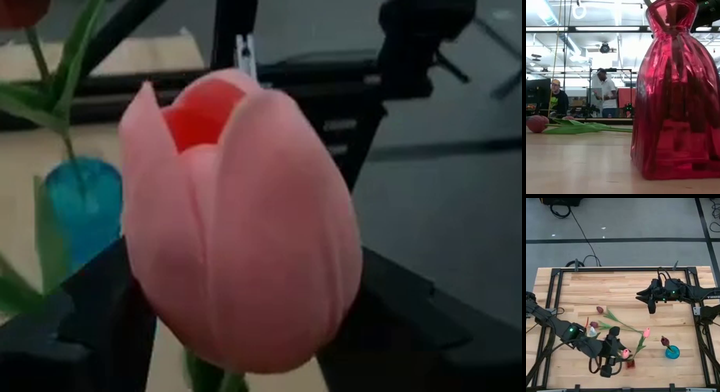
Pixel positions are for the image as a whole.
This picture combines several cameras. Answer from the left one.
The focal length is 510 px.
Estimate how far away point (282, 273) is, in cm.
7.4
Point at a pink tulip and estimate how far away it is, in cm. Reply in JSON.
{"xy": [240, 228], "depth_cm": 7.3}
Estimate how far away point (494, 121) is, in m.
1.967
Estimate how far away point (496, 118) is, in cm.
197.6
